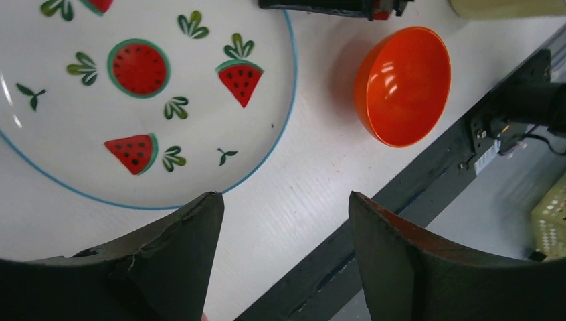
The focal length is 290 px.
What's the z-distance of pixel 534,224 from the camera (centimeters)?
60.2 centimeters.

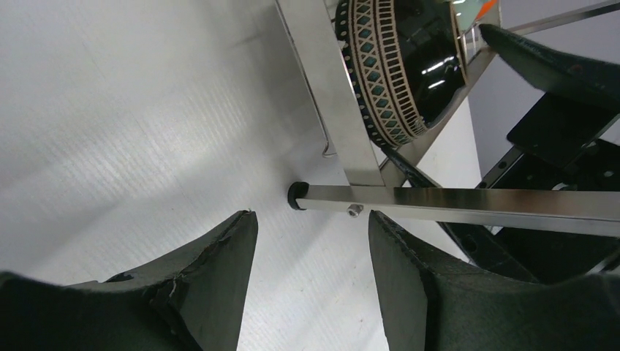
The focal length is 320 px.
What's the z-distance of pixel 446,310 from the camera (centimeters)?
6.0 centimeters.

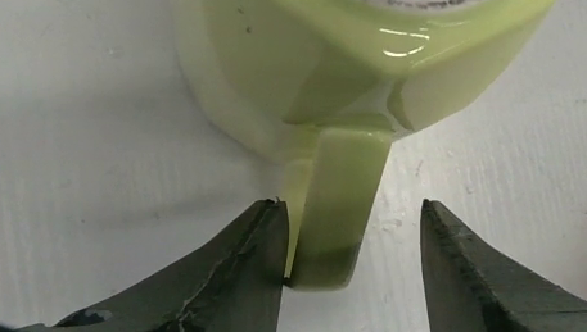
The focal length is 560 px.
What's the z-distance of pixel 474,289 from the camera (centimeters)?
8.5 centimeters.

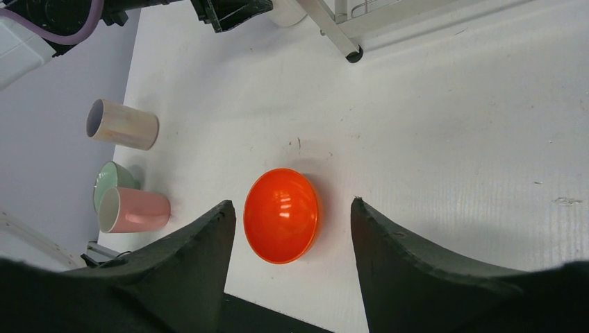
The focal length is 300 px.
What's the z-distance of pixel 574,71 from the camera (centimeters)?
25.7 centimeters.

